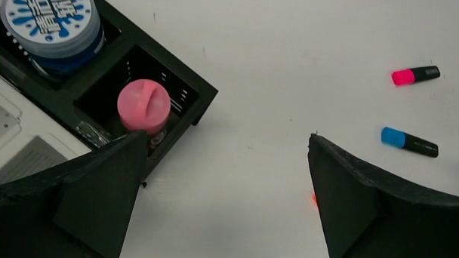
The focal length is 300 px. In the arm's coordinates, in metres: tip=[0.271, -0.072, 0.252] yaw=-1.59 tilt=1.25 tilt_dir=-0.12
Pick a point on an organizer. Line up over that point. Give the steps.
Organizer: at (194, 82)
Going straight down, the gripper lands at: (174, 183)
Gap right in the picture ≈ -0.002 m
Gap up in the picture ≈ 0.079 m
Picture right, in the arm's axes = (cos(yaw), sin(yaw)) = (cos(-1.59), sin(-1.59)) = (-0.019, -1.000)
Picture up, in the arm's axes = (-sin(yaw), cos(yaw)) = (1.000, -0.019)
Move = gap right * picture right + gap up * picture up = -0.002 * (-0.019, -1.000) + 0.079 * (1.000, -0.019) = (0.079, 0.000) m
Goal = tip + move = (0.271, -0.072) + (0.079, 0.000) = (0.350, -0.072) m
Length of the move = sqrt(0.079^2 + 0.000^2) = 0.079 m
Already lined up (within 0.02 m)? 0.079 >= 0.02, so no
